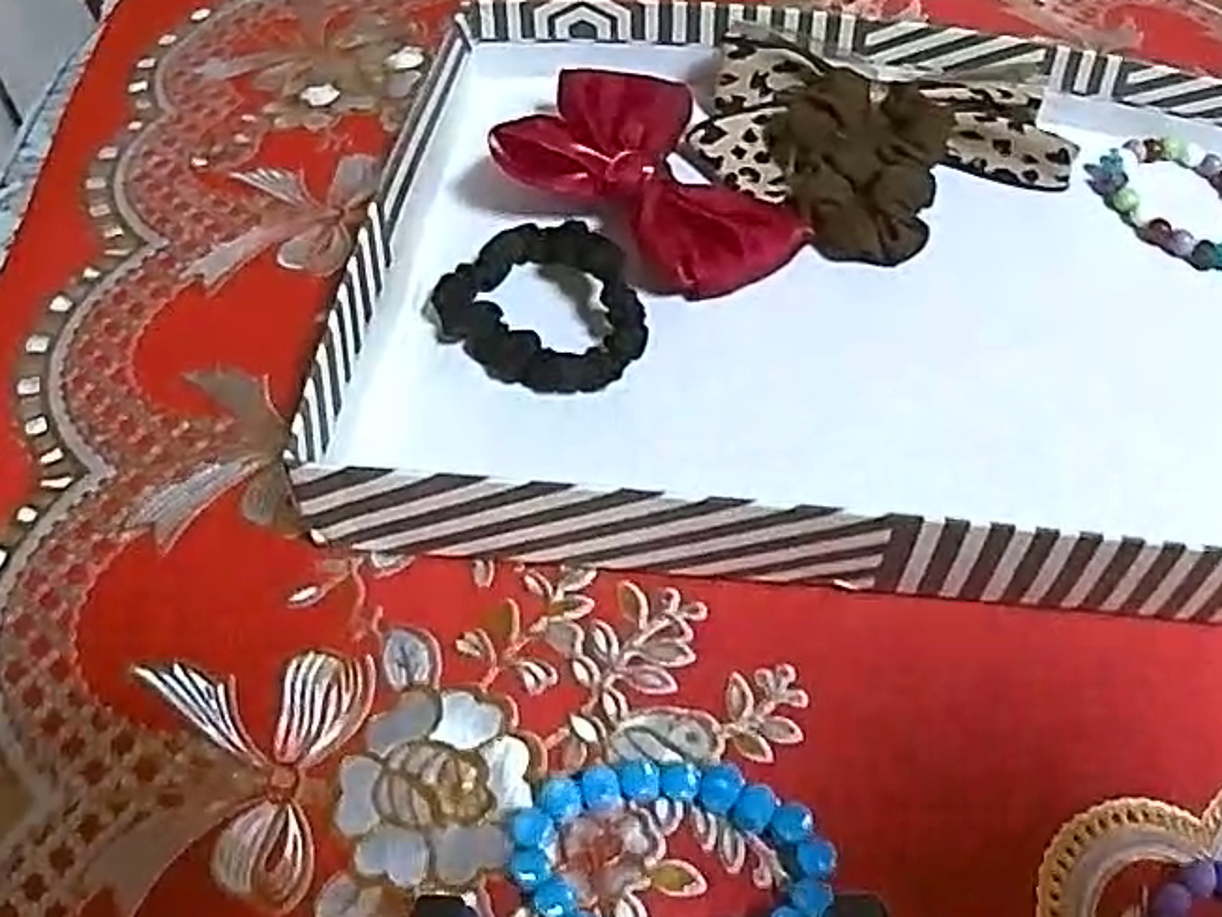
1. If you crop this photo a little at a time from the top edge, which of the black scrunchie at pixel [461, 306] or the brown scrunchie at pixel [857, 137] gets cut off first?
the brown scrunchie
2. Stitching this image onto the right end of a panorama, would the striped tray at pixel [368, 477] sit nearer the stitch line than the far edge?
yes
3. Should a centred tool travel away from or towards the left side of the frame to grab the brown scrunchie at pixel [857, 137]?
away from
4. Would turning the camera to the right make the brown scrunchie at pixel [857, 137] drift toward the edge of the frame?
no
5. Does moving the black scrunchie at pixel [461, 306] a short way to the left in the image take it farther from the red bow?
yes
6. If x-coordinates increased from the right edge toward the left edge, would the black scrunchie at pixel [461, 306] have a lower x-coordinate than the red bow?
no
